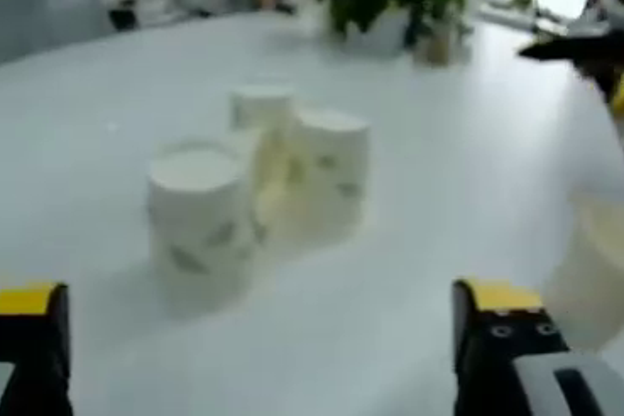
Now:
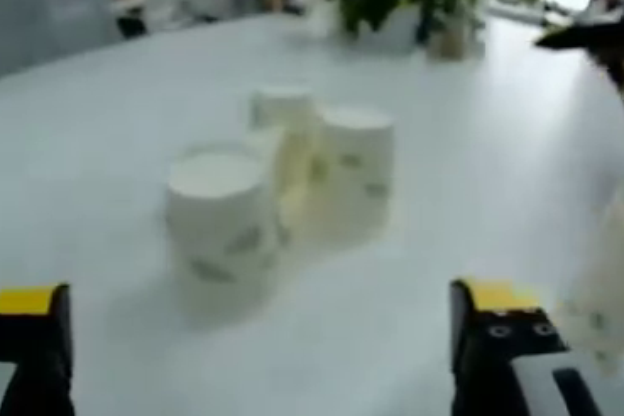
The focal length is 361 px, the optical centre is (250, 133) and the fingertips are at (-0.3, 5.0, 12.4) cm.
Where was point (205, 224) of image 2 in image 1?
[186, 217]
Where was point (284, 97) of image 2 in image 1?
[265, 98]
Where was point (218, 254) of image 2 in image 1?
[197, 246]
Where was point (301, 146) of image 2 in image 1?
[281, 146]
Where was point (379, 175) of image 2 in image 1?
[353, 176]
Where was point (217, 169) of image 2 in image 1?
[197, 166]
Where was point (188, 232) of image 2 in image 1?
[169, 224]
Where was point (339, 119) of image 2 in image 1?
[317, 121]
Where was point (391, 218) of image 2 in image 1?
[364, 219]
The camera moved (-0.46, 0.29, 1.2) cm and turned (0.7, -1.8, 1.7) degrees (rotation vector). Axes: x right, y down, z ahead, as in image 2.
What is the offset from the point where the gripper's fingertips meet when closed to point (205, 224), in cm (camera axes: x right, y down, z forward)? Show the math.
Same point in image 1: (186, 217)
Lens distortion: small
With the camera's turn undone = (186, 217) rotated by (-0.7, 1.8, -1.7) degrees = (200, 223)
Disparity in x = 200 - 205 = -5 px, too small to triangulate
Depth by eye ~ 16.0 cm
Right of the camera ~ -2.0 cm
Down from the camera ~ 4.2 cm
From the fingertips = (right, down, depth) - fingertips = (-2.0, 4.2, 16.0) - (-0.3, 5.0, 12.4) = (-1.7, -0.8, 3.6) cm
Between the fingers? no
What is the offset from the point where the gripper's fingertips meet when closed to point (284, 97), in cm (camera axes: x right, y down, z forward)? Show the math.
Same point in image 1: (265, 98)
Lens distortion: small
With the camera's turn undone = (265, 98) rotated by (-0.7, 1.8, -1.7) degrees = (275, 102)
Disparity in x = 275 - 284 = -9 px, too small to triangulate
Depth by eye ~ 26.4 cm
Right of the camera = (x - centre x) * depth / focal length = (284 - 250) * 26.4 / 361 = 2.5 cm
Down from the camera = (y - centre y) * depth / focal length = (97 - 133) * 26.4 / 361 = -2.6 cm
From the fingertips = (right, down, depth) - fingertips = (2.5, -2.6, 26.4) - (-0.3, 5.0, 12.4) = (2.8, -7.6, 14.0) cm
Between the fingers? no
